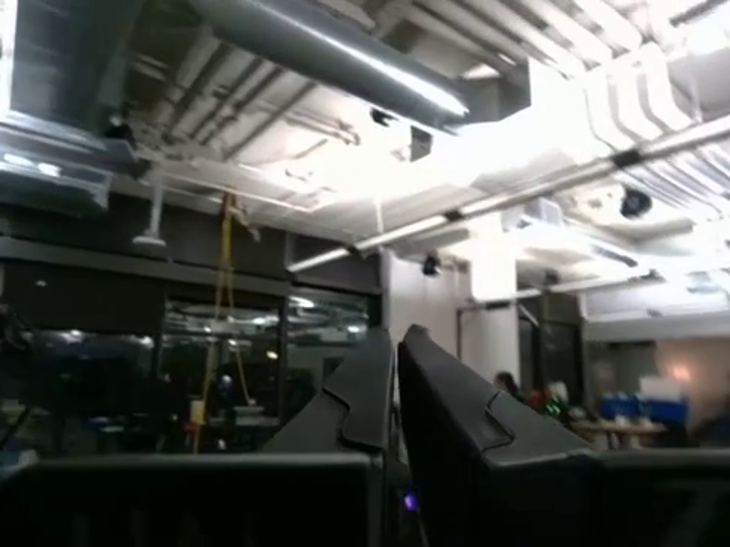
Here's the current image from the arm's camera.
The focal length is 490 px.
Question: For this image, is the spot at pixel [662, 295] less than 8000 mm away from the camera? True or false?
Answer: true

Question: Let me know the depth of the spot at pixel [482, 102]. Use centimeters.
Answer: Estimated at 272.8 cm.

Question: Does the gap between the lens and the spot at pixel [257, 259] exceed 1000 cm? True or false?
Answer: false

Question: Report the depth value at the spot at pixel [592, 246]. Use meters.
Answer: That's 4.502 m.

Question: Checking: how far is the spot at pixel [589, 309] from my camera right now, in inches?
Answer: Close to 196.8 in.

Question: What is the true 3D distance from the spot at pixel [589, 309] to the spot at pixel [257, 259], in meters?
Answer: ~3.329 m

